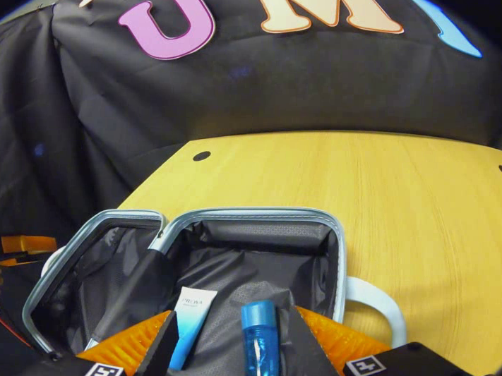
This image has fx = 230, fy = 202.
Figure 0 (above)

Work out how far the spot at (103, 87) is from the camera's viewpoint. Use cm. 61.0 cm.
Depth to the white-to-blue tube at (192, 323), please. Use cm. 22.4 cm.
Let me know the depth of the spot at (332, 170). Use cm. 45.2 cm.
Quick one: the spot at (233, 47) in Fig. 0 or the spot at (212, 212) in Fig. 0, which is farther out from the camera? The spot at (233, 47) in Fig. 0.
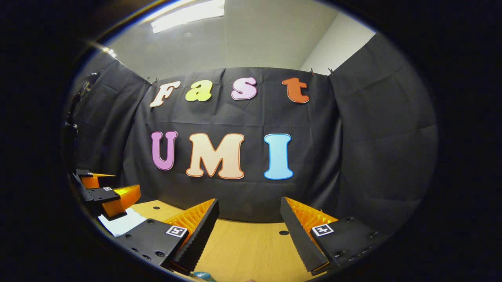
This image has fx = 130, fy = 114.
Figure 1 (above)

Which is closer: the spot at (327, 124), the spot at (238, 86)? The spot at (327, 124).
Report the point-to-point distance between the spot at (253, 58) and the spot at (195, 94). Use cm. 173.4 cm.
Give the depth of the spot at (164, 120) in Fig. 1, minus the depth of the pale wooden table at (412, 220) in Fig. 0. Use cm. 51.0 cm.
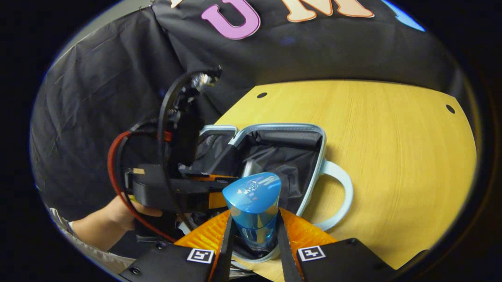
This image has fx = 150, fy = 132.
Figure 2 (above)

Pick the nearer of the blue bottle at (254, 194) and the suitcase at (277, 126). The blue bottle.
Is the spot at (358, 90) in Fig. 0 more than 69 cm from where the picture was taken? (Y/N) N.
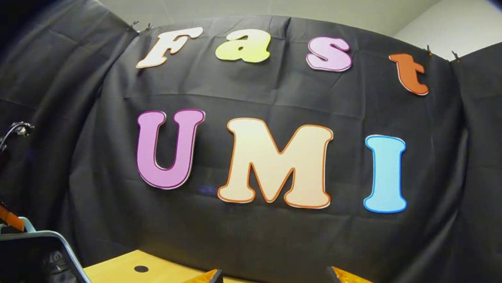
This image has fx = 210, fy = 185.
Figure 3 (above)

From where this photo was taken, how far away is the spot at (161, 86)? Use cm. 81.1 cm.
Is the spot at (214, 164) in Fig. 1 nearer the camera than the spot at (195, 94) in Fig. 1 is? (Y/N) Y.
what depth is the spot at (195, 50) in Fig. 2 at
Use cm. 70.4 cm.
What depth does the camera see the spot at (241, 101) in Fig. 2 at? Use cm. 76.6 cm.
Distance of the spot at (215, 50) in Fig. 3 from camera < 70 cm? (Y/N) N.
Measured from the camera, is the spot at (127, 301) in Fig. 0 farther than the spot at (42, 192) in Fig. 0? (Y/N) N.
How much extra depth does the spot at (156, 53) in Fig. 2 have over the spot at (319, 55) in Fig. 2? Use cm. 16.0 cm.
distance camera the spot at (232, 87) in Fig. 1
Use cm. 88.6 cm.
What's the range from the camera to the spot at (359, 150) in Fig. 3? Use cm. 65.7 cm.
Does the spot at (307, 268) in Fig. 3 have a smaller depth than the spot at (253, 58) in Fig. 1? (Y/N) Y.
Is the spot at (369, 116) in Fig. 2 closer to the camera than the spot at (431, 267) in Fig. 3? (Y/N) Y.
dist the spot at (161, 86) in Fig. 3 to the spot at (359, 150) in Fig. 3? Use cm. 83.5 cm.
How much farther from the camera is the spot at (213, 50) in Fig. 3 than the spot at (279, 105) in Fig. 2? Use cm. 27.9 cm.
